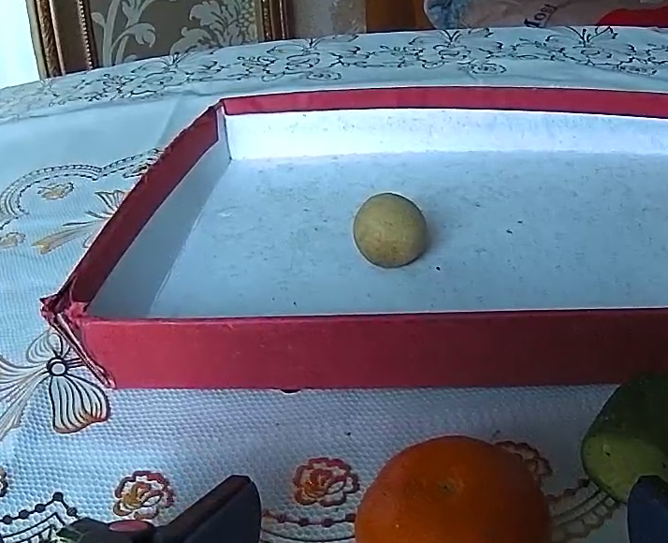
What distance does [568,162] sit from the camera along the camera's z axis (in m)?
0.338

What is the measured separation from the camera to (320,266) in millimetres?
276

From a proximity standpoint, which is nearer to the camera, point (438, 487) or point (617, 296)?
point (438, 487)

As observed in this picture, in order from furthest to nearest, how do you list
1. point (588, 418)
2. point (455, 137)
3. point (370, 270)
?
point (455, 137)
point (370, 270)
point (588, 418)

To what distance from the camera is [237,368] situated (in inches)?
8.22

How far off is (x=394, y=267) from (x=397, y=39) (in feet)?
1.244

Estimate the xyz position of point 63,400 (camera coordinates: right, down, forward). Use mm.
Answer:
(-93, 42, 223)

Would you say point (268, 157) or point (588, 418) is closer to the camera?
point (588, 418)

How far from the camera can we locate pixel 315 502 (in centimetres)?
18.1

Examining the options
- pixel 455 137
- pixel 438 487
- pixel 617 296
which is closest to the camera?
pixel 438 487

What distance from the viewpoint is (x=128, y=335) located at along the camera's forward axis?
0.661 feet

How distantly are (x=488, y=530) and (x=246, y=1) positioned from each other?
1.008 meters

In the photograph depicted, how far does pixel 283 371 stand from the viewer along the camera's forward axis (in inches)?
8.21

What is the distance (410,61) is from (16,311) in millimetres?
364

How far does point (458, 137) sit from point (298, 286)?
139 millimetres

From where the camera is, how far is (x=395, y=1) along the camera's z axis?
1191mm

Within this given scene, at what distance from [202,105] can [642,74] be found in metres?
0.322

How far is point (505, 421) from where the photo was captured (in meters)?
0.198

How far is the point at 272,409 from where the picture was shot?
0.213m

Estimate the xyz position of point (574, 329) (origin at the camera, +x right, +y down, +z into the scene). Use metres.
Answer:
(0.067, 0.016, 0.188)

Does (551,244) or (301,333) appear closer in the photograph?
(301,333)

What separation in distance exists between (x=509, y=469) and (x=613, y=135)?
10.03 inches

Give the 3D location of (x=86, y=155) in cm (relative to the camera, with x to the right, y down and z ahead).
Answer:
(-15.6, -7.3, 41.6)
